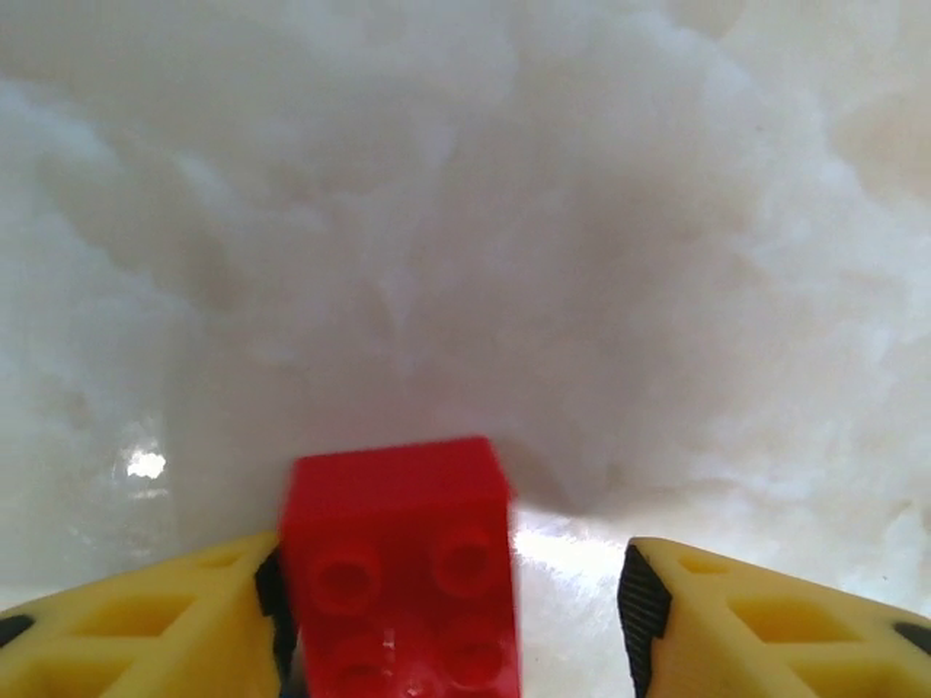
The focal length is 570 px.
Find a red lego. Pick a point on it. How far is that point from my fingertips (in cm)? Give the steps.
Where the fingertips would meet: pixel (460, 562), depth ≈ 9.4 cm
Red lego: pixel (400, 560), depth ≈ 7.8 cm
Ahead = object depth − fingertip depth = 7.8 − 9.4 = -1.6 cm
Right of the fingertips ≈ -0.8 cm
Down from the fingertips ≈ -0.6 cm
Straight-line distance = √(ahead² + right² + down²) = √((-1.6)² + (-0.8)² + (-0.6)²) = 1.9 cm
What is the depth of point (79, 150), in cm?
7.6
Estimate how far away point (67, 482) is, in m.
0.09
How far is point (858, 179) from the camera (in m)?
0.09
